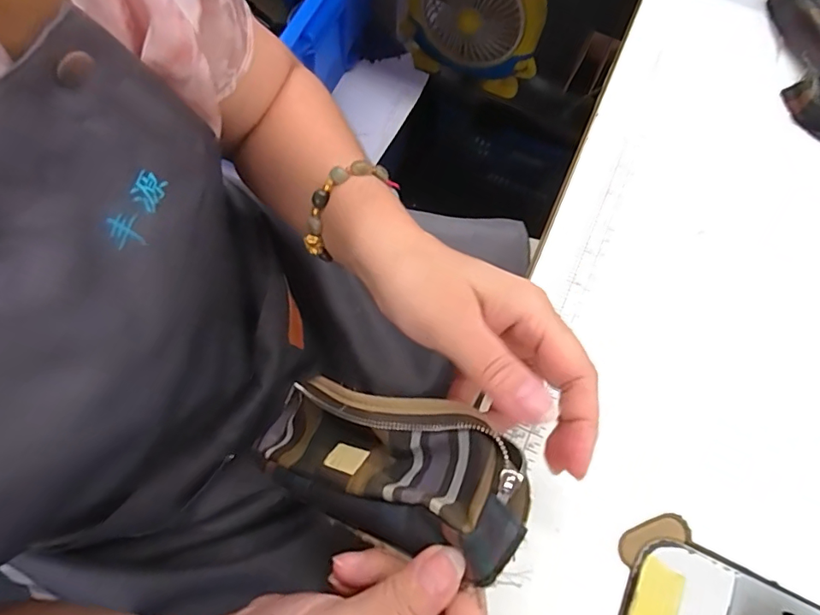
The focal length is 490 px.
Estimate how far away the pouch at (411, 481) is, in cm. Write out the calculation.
Edges: (278, 418), (527, 528)
Real size ≈ 14.4 cm
Apparent size = √((527 − 278)² + (528 − 418)²) = 272 px
Depth = focal length × real size ÷ apparent size = 490 × 14.4 ÷ 272 = 25.9 cm
